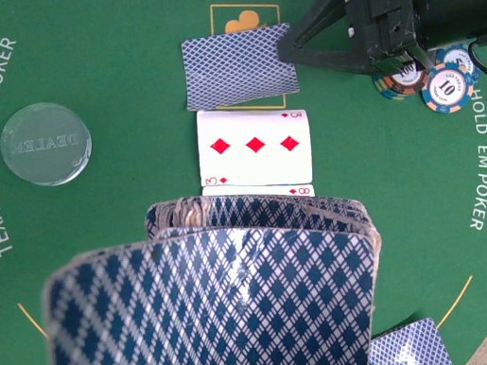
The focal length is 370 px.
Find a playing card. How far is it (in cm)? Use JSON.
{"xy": [253, 147], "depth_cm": 27.9}
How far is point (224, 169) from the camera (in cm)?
27.8
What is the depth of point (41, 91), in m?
0.277
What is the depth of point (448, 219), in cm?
29.7
